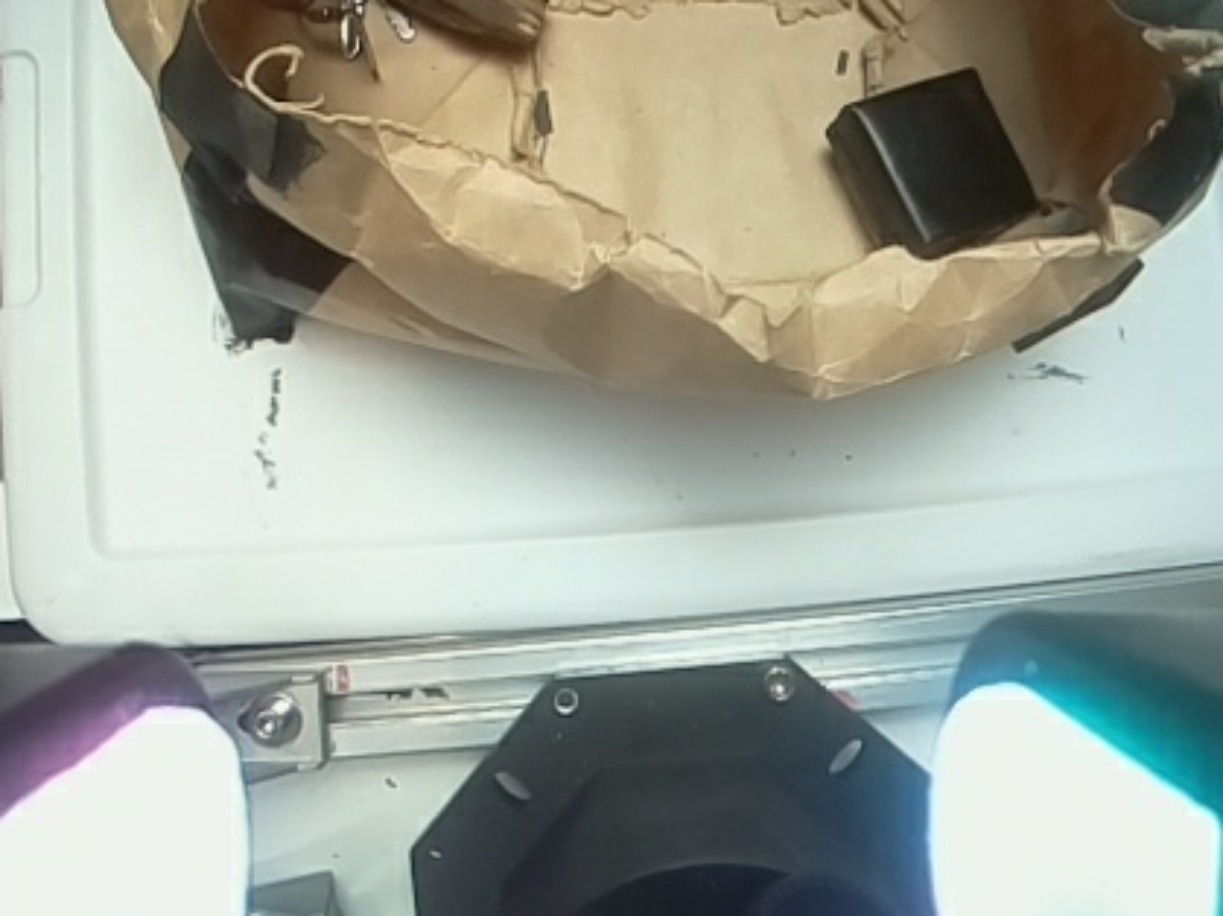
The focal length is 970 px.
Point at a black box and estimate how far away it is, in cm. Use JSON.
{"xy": [935, 158], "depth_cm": 26.9}
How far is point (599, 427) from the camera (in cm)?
29.6
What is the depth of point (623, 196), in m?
0.303
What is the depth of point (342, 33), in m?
0.309
